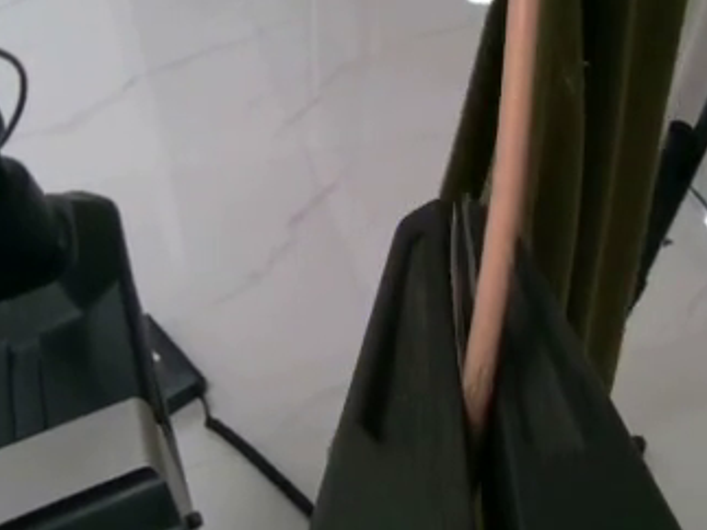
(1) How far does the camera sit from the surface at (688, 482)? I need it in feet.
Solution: 4.0 ft
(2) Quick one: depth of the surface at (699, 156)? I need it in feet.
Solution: 2.3 ft
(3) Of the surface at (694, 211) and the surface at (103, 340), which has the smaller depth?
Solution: the surface at (103, 340)
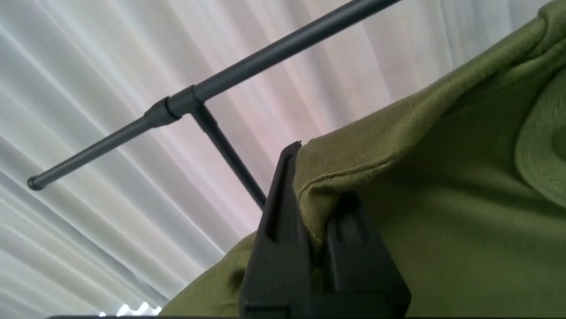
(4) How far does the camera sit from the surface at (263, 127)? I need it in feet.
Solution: 3.6 ft
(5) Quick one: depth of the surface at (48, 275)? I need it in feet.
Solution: 5.2 ft
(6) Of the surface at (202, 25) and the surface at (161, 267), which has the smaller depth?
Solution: the surface at (202, 25)
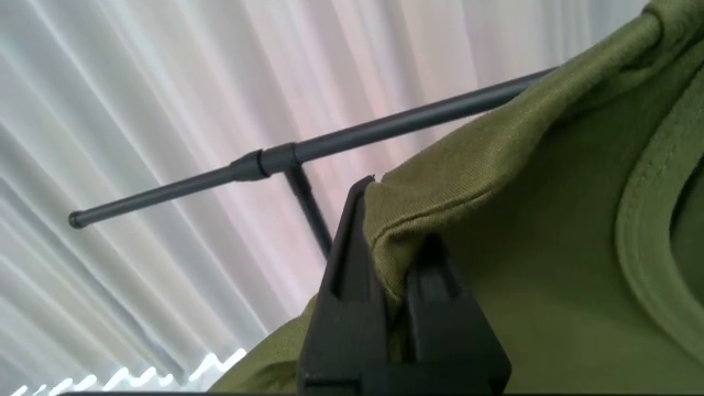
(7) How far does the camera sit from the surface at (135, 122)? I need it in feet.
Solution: 3.3 ft
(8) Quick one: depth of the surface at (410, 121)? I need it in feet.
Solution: 1.3 ft
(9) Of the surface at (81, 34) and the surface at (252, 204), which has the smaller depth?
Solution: the surface at (81, 34)
